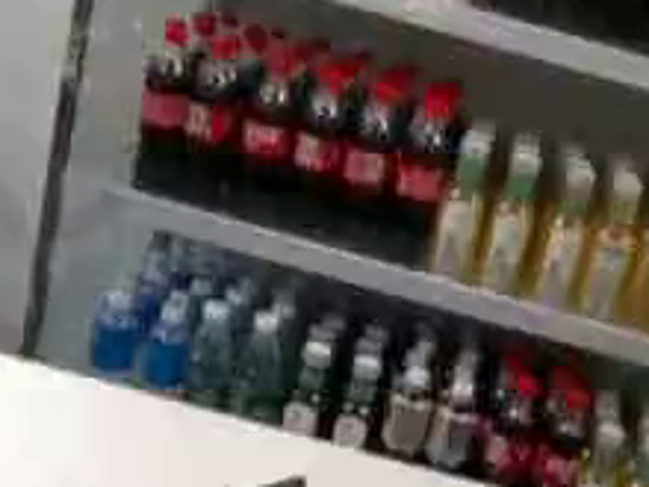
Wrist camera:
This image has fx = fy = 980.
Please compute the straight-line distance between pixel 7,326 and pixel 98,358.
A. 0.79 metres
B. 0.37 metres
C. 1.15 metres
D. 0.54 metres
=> A
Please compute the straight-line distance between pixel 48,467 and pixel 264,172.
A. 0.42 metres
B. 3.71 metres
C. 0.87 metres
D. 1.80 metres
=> C
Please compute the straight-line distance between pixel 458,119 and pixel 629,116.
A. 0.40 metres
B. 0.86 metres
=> A
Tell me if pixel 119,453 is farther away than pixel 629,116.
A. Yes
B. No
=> B
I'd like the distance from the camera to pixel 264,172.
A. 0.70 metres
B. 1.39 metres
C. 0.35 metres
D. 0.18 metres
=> B
